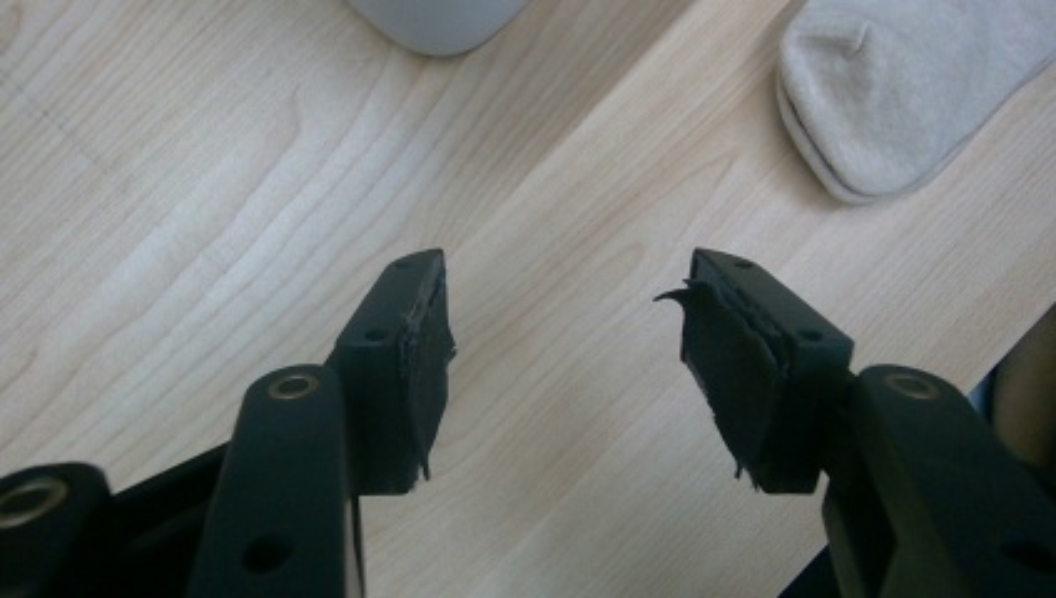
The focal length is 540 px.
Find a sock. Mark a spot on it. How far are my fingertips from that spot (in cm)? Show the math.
Where the fingertips would meet: pixel (552, 275), depth ≈ 10.8 cm
Sock: pixel (900, 71), depth ≈ 19.5 cm
Ahead = object depth − fingertip depth = 19.5 − 10.8 = 8.7 cm
Right of the fingertips ≈ 13.0 cm
Down from the fingertips ≈ -7.8 cm
Straight-line distance = √(ahead² + right² + down²) = √(8.7² + 13.0² + (-7.8)²) = 17.5 cm
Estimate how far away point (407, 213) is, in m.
0.200
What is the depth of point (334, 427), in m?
0.067
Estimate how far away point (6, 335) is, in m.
0.199
